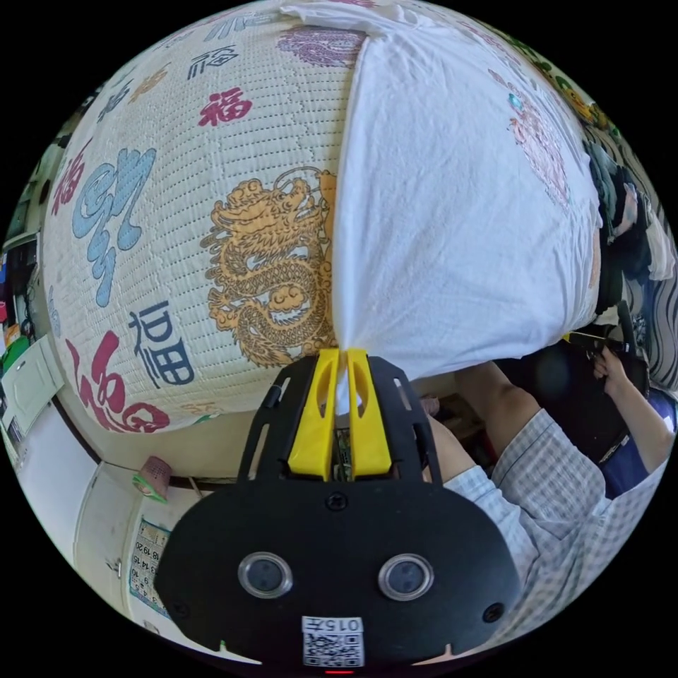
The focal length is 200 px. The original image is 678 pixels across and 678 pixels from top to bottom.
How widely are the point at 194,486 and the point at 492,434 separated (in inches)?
60.83

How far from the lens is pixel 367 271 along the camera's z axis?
15.2cm

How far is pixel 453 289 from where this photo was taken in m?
0.170

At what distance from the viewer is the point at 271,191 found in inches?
4.61

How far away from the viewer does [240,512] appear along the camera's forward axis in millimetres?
40

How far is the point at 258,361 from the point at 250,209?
127 mm

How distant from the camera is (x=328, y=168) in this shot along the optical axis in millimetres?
117

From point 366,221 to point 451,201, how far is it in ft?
0.290

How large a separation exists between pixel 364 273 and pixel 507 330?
20.5cm

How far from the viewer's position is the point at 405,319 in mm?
174

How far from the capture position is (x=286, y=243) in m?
0.138

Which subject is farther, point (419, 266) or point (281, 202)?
point (419, 266)

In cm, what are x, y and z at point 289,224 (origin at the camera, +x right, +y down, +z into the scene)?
(-4.0, -9.3, 13.2)

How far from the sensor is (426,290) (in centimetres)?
16.6

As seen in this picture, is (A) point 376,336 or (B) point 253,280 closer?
(B) point 253,280

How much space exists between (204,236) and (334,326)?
130 mm

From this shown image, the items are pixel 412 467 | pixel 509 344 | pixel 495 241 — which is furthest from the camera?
pixel 509 344

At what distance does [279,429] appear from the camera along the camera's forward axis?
72 millimetres

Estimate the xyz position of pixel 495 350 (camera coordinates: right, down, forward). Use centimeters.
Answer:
(20.4, 0.6, 21.8)

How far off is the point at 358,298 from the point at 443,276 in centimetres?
8.4

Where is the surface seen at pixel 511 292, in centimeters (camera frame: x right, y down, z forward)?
(20.4, -6.5, 18.1)

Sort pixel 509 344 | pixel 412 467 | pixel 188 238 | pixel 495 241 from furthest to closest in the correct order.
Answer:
pixel 509 344 → pixel 495 241 → pixel 188 238 → pixel 412 467
